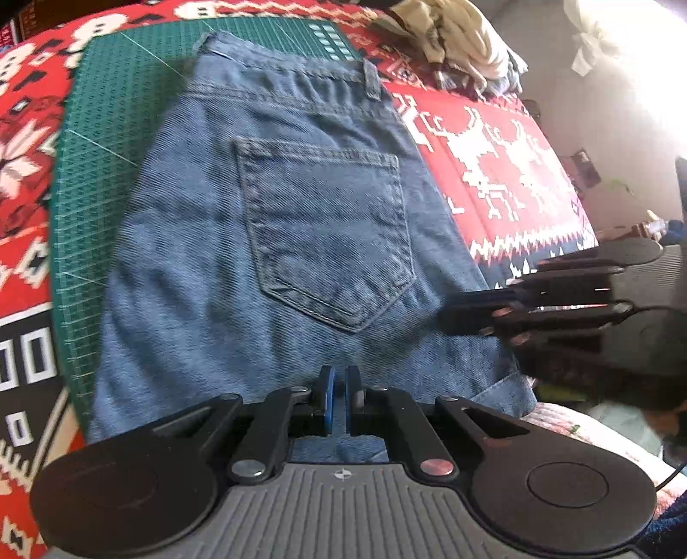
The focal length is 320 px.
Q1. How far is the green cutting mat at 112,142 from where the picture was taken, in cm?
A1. 16.3 cm

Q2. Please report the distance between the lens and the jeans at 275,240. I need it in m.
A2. 0.179 m

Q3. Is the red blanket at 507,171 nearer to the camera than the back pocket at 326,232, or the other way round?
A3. the back pocket

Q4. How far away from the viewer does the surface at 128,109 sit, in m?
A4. 0.172 m

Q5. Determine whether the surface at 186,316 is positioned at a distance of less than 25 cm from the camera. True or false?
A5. true

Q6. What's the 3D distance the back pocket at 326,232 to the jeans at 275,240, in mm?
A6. 32 mm

